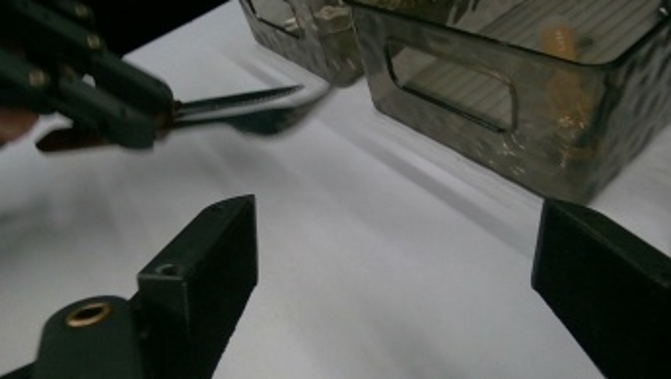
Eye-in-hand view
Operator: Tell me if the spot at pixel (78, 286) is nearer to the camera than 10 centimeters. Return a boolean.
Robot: False
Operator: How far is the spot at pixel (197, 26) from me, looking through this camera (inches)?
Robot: About 19 inches.
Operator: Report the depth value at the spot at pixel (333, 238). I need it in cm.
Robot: It's about 22 centimeters away.
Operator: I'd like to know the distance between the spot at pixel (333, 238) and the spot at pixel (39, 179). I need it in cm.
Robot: They're about 27 centimeters apart.
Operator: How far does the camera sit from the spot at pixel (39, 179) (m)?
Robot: 0.35 meters.
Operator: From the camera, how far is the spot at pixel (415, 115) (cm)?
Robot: Maybe 25 centimeters.
